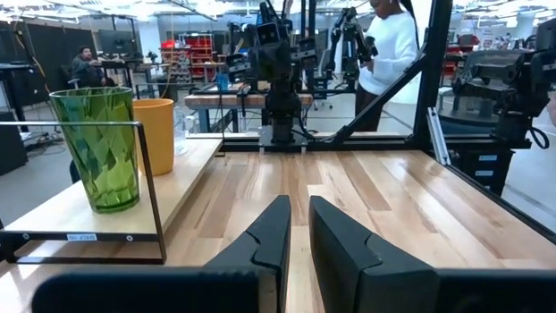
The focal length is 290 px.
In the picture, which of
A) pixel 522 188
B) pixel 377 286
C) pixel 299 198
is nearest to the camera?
pixel 377 286

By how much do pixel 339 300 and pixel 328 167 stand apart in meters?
0.597

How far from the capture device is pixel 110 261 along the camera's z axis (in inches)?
14.15

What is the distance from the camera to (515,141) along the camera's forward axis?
2.485 feet

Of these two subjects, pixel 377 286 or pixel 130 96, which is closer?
pixel 377 286

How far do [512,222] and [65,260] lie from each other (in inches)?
25.02

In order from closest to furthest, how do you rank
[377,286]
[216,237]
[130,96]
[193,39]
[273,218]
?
[377,286], [273,218], [130,96], [216,237], [193,39]

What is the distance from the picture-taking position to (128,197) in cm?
39.7

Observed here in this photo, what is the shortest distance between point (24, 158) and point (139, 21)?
2697mm

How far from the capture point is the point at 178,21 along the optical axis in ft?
15.278

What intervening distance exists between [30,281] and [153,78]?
193.60 inches

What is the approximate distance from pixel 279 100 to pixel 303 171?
0.197 m

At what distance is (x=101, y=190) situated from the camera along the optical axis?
376 millimetres

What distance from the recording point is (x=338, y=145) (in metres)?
0.768

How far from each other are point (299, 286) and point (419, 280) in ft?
1.034

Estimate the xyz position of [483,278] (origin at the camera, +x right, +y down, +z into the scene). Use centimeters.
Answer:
(2.5, 1.5, 3.5)

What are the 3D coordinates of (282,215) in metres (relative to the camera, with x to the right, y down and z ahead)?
(0.001, 0.018, 0.086)

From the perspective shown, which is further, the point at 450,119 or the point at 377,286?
the point at 450,119

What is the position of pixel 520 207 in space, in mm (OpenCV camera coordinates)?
(1874, 390, 2207)

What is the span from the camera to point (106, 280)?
1.36 inches

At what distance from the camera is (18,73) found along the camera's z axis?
11.321ft

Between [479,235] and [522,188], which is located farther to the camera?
[522,188]

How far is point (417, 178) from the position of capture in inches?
23.56
